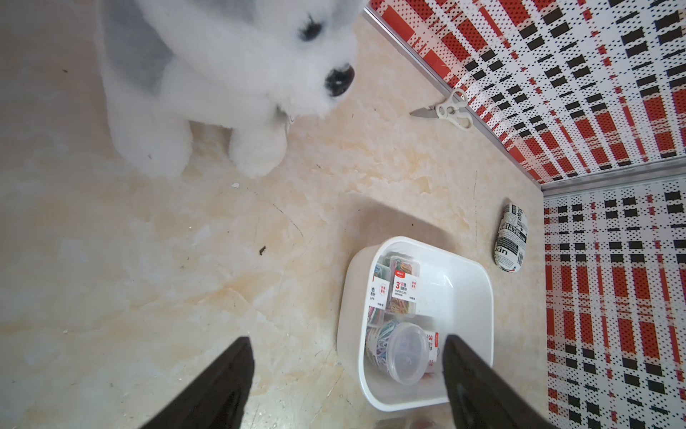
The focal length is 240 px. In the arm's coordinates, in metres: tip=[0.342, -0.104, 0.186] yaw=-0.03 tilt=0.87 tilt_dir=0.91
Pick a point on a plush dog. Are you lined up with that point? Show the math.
Plush dog: pixel (239, 64)
Spot straight below the gripper: (244, 298)
Offset right in the image ≈ -0.045 m
Offset up in the image ≈ 0.111 m
Image right, in the arm's axes = (cos(yaw), sin(yaw)) = (cos(-0.03), sin(-0.03)) = (1.000, -0.030)
Image up, in the arm's axes = (-sin(yaw), cos(yaw)) = (0.030, 1.000)
Move = offset right * image right + offset up * image up = -0.045 * (1.000, -0.030) + 0.111 * (0.030, 1.000) = (-0.042, 0.112) m
New position = tip + move = (0.342, -0.104) + (-0.042, 0.112) = (0.300, 0.008) m
Length of the move = sqrt((-0.042)^2 + 0.112^2) = 0.120 m
Lined up (within 0.02 m)? 0.120 >= 0.02, so no
